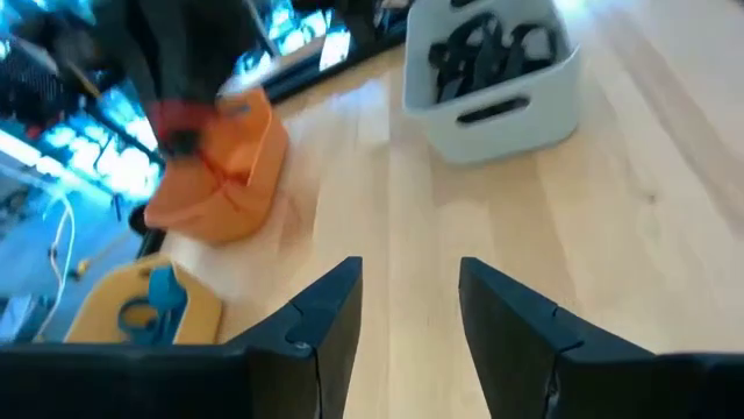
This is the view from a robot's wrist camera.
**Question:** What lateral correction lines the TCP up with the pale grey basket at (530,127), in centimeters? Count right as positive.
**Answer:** 11.6

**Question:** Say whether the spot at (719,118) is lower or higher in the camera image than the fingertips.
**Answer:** higher

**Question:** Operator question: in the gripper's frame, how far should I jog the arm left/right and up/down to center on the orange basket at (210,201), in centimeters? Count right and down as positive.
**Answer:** (-18.7, 7.1)

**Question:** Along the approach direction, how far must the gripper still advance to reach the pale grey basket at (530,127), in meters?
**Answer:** 0.216

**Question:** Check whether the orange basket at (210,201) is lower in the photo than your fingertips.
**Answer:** no

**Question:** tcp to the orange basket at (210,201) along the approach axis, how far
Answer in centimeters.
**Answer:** 28.5

